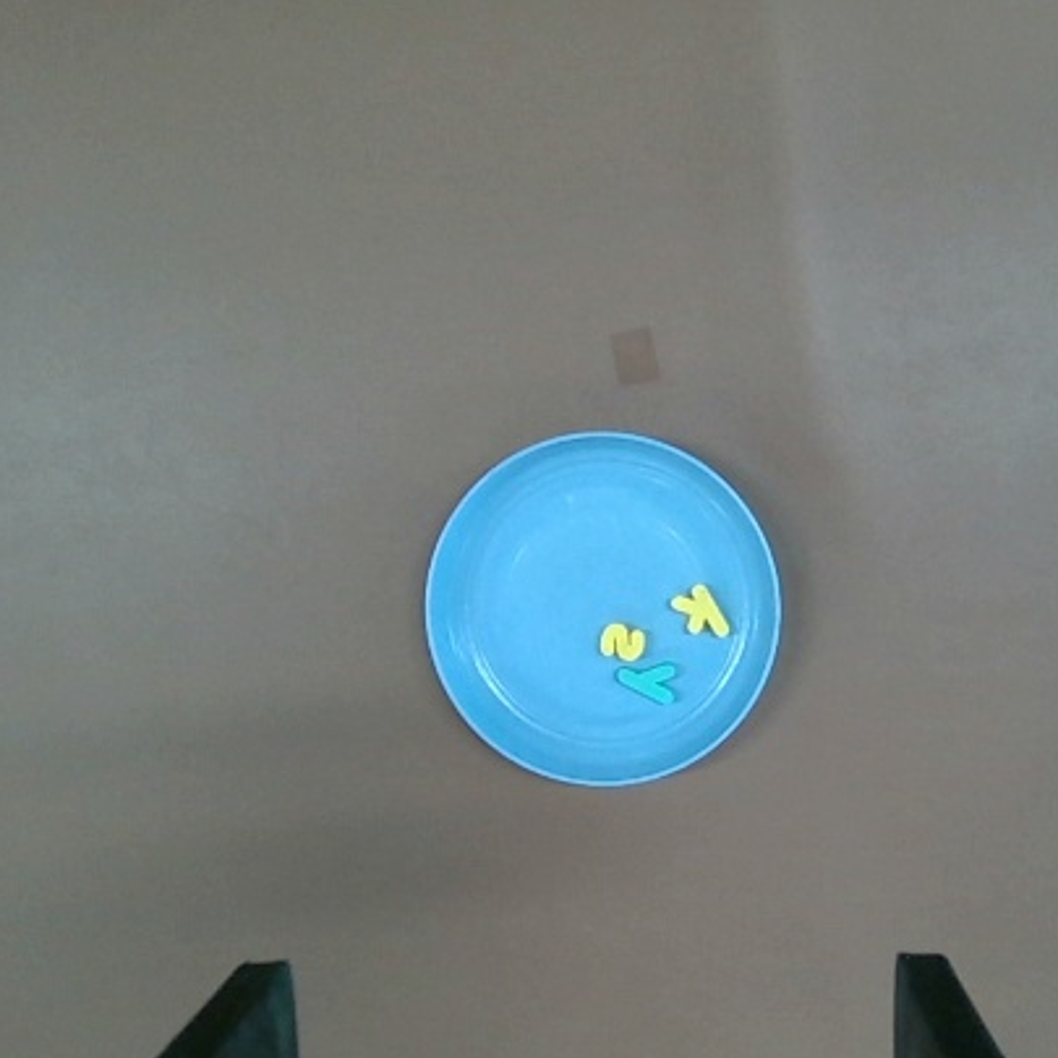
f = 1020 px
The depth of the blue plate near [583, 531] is 58 cm.
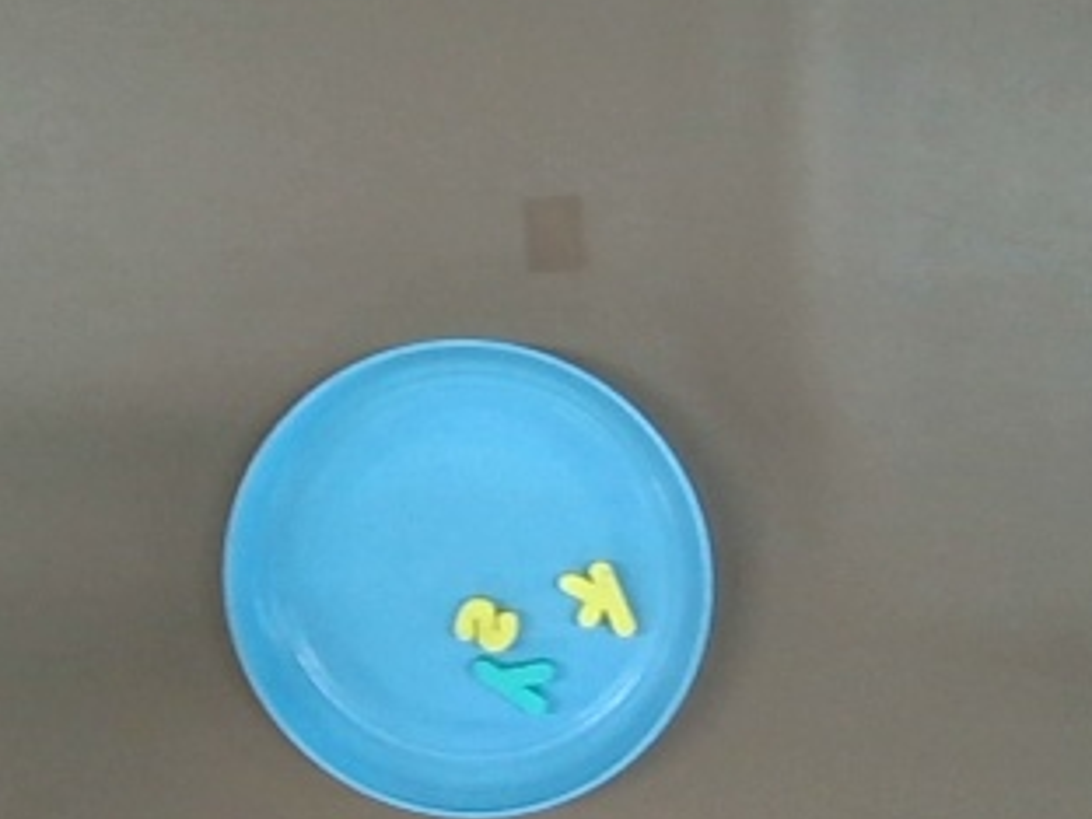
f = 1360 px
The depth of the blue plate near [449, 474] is 56 cm.
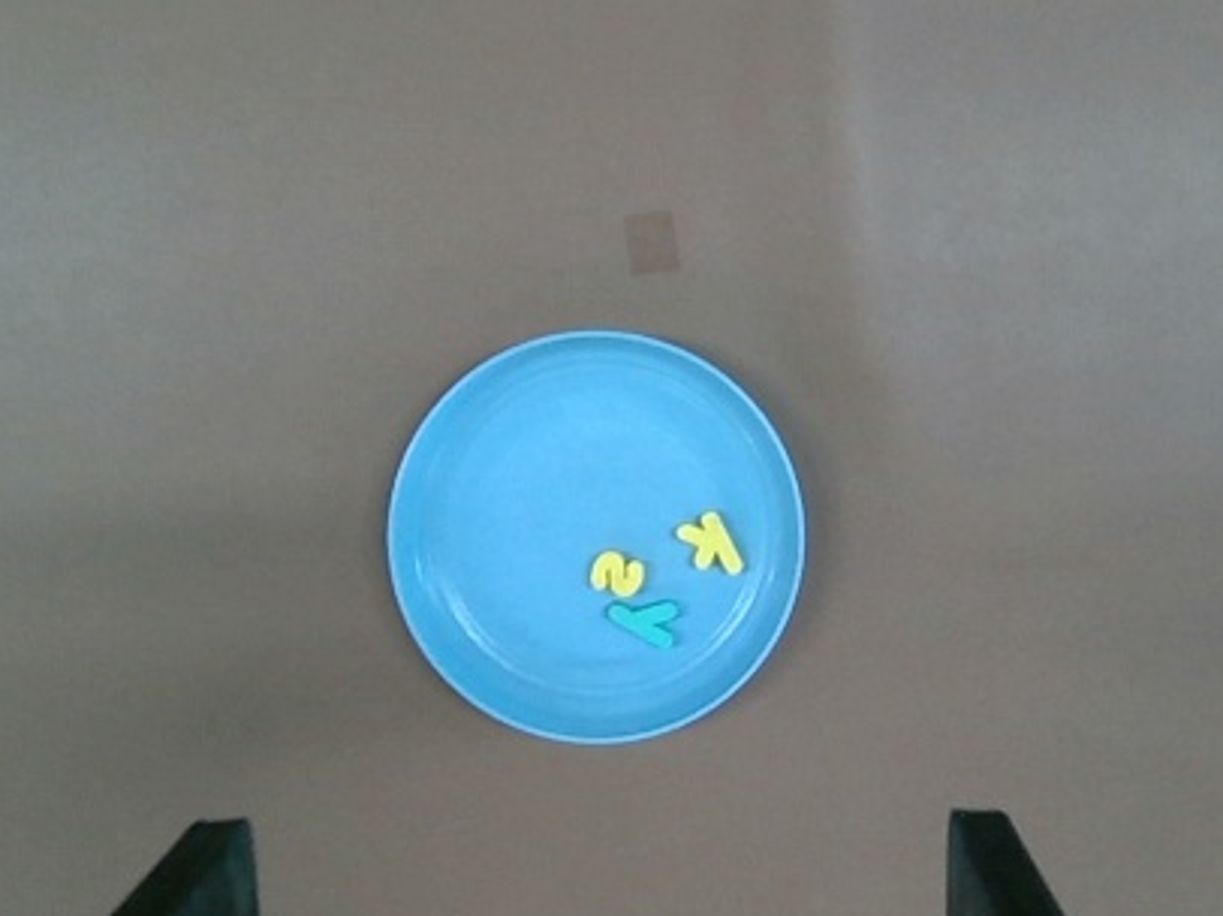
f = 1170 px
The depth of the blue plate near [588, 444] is 57 cm.
